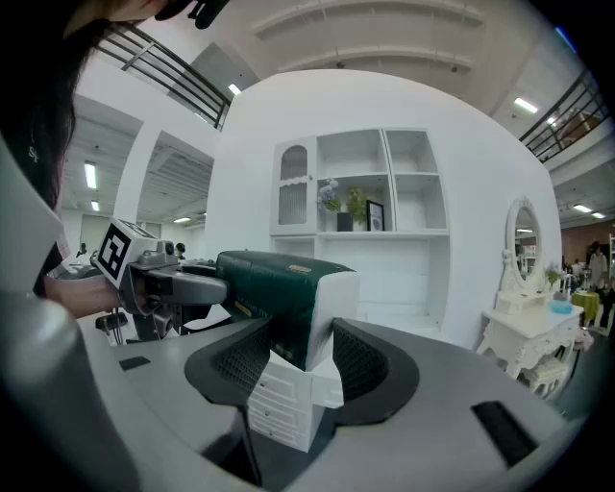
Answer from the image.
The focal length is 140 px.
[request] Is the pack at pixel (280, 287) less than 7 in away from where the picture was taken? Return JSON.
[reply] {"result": true}
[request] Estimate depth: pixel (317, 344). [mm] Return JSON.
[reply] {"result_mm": 94}
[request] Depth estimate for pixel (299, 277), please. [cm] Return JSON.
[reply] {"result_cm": 9.9}
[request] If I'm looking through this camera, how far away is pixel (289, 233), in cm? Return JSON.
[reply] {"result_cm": 81.6}
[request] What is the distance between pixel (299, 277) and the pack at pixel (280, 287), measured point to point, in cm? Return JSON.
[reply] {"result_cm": 1.8}
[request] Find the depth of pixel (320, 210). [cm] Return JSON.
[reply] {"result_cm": 81.7}
